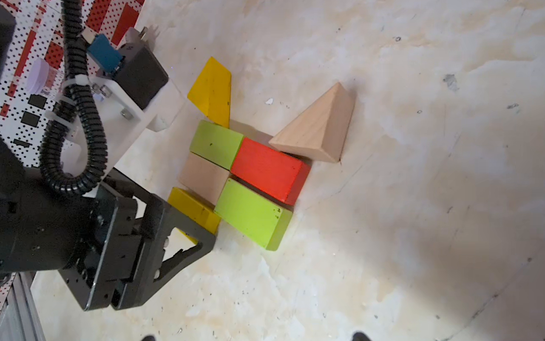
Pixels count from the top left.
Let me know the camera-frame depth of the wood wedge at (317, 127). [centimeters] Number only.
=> 18.1
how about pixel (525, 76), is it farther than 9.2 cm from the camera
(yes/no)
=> Yes.
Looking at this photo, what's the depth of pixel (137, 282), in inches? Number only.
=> 6.5
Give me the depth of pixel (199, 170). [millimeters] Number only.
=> 253
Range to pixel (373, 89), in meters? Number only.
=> 0.202
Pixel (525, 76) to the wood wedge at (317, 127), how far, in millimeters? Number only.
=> 103
